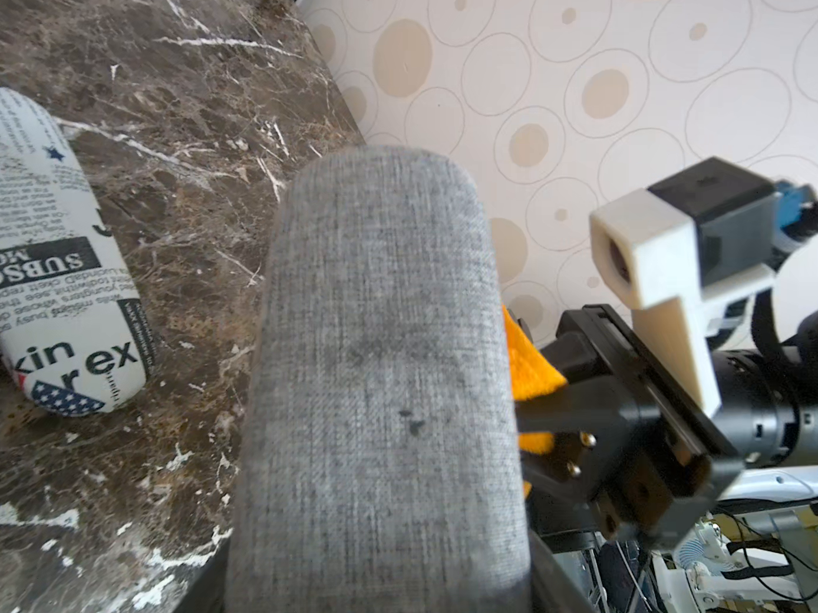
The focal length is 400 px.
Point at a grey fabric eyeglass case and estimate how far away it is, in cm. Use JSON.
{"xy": [381, 403], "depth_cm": 7.9}
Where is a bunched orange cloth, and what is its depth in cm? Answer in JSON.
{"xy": [531, 370], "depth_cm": 17.2}
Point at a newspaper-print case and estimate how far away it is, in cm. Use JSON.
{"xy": [19, 238], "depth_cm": 17.3}
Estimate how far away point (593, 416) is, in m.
0.17
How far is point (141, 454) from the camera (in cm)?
21.1
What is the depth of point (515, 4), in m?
0.58
